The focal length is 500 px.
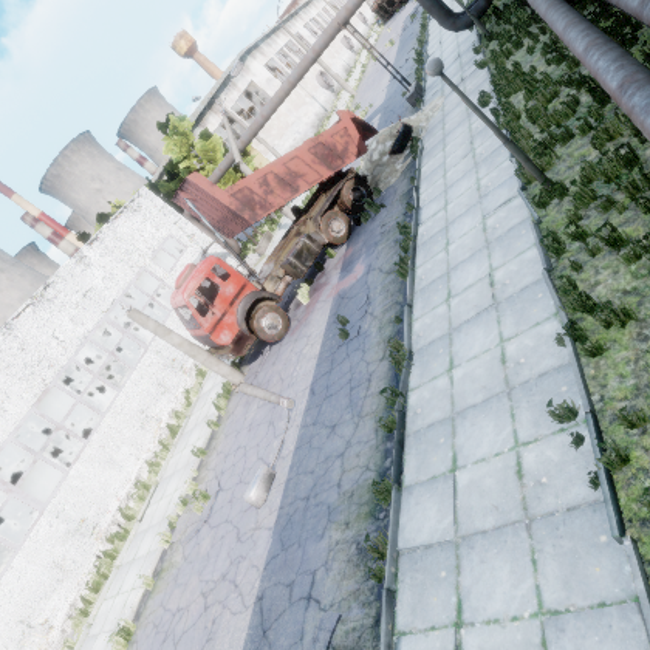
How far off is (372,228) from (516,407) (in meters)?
10.7

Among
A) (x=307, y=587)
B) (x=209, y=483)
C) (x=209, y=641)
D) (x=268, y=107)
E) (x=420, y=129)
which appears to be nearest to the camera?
(x=307, y=587)

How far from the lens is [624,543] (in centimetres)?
511

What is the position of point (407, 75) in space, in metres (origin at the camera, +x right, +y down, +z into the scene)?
(4.87, -15.05, 29.24)

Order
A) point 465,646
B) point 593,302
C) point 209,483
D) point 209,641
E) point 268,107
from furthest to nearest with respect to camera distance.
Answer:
point 268,107 → point 209,483 → point 209,641 → point 593,302 → point 465,646

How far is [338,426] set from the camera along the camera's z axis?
10720 millimetres

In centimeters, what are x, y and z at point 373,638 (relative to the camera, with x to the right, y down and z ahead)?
(59, 401, 680)

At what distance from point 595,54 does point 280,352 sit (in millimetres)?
11263

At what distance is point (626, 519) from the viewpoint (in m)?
5.38

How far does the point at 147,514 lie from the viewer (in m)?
16.7

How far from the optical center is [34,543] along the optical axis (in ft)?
52.2

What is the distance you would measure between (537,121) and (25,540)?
1920 centimetres

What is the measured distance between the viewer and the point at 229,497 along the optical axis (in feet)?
41.5

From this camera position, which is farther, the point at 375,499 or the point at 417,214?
the point at 417,214

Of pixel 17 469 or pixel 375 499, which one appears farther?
pixel 17 469

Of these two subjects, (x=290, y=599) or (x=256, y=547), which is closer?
(x=290, y=599)

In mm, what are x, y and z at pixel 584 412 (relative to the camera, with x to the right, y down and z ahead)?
(3118, 1030, 6463)

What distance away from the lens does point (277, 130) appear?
154 ft

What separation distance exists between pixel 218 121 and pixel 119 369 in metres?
28.8

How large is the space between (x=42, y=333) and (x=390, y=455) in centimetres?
1650

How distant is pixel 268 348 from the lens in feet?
57.3

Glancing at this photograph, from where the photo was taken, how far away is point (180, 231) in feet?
90.5

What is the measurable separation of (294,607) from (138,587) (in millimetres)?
7486
